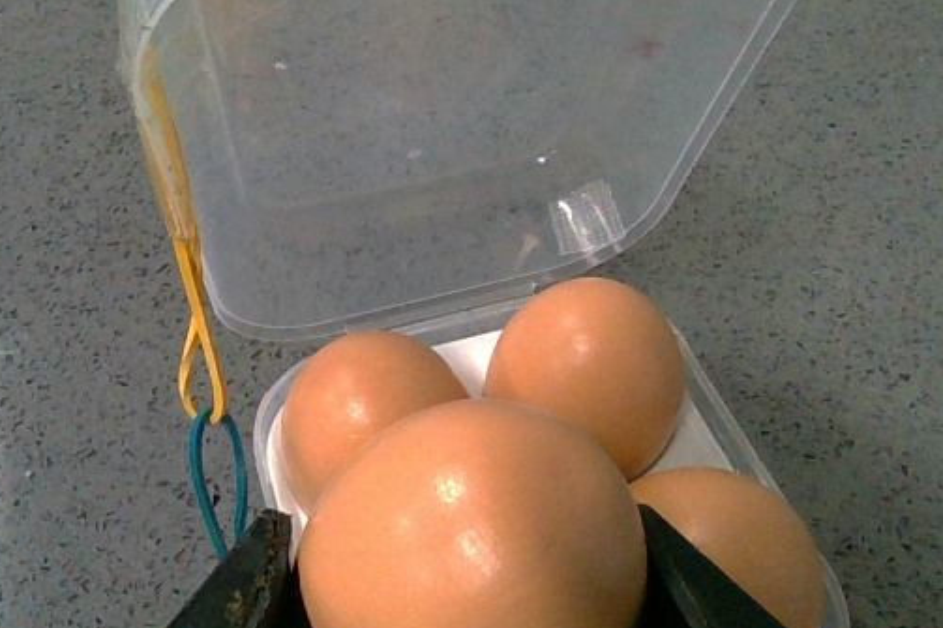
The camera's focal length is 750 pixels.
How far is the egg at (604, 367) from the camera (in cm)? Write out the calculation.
Actual size ~ 4.0 cm
Endpoints: (514, 315), (679, 412)
Size in pixels = sqrt((679 - 514)**2 + (412 - 315)**2) = 191 px
Distance from the camera = focal length * actual size / size in pixels = 750 * 4.0 / 191 = 15.7 cm
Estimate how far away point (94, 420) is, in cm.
21.1
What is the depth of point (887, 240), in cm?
24.3
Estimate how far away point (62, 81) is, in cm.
30.7
